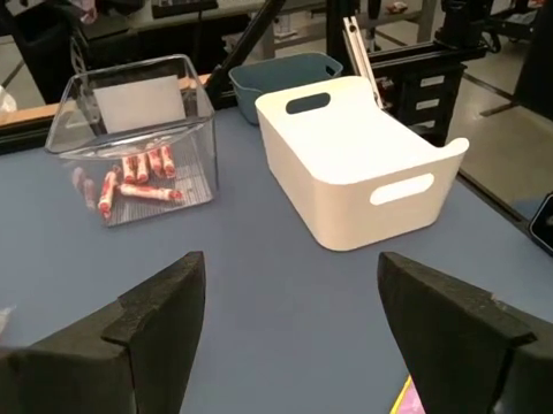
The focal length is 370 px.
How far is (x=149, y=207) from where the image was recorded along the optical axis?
38.8 cm

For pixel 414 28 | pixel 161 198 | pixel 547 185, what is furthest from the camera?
pixel 414 28

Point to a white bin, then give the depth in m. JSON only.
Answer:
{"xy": [354, 161], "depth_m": 0.443}

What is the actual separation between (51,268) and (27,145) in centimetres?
29.8

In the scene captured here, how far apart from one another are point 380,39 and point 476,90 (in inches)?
39.06

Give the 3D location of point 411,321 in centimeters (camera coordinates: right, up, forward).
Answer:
(3.2, -2.7, 8.9)

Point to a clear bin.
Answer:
(135, 137)

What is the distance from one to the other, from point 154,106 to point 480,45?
0.572 m

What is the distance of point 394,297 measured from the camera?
0.097 m

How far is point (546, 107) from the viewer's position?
6.873 ft

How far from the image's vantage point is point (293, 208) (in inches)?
15.41

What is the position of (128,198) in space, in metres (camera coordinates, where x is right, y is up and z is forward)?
(-0.150, 0.009, 0.372)

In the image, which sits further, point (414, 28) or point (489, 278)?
point (414, 28)

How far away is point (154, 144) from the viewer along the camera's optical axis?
33.4 cm

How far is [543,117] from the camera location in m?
2.150

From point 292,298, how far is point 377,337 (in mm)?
71

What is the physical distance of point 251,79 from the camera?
56.8cm

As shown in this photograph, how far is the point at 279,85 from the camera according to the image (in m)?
0.589

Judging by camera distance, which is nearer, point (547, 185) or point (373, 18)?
point (547, 185)
